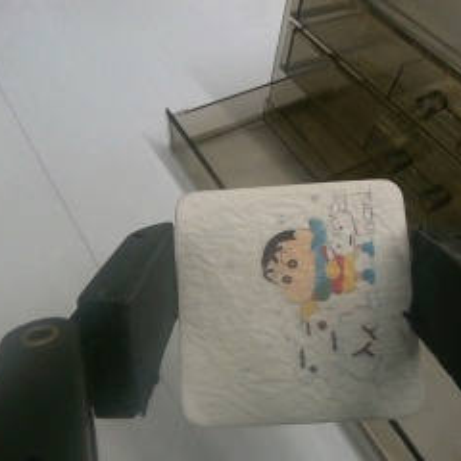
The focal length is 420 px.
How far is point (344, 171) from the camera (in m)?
0.240
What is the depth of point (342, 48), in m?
0.206
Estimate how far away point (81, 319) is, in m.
0.067
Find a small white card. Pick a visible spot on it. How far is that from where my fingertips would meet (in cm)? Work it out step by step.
Where the fingertips would meet: pixel (289, 254), depth ≈ 11.2 cm
Small white card: pixel (300, 340), depth ≈ 8.5 cm
Forward = object depth − fingertip depth = 8.5 − 11.2 = -2.7 cm
Right of the fingertips ≈ 0.0 cm
Down from the fingertips ≈ 1.6 cm
Straight-line distance = √(forward² + right² + down²) = √((-2.7)² + 0.0² + 1.6²) = 3.1 cm
